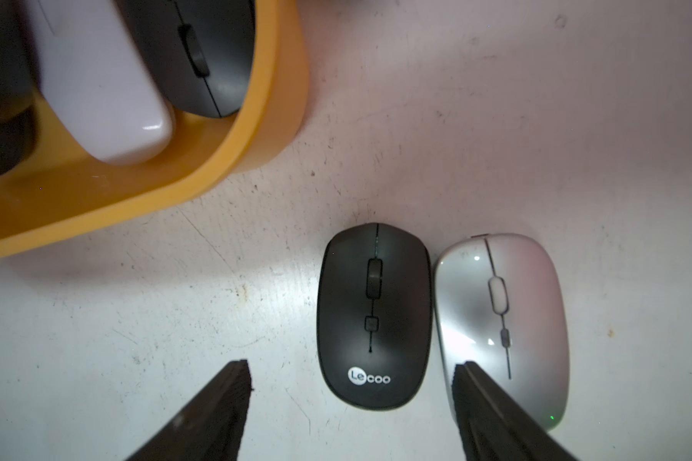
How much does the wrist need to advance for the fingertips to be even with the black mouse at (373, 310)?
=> 3.4 centimeters
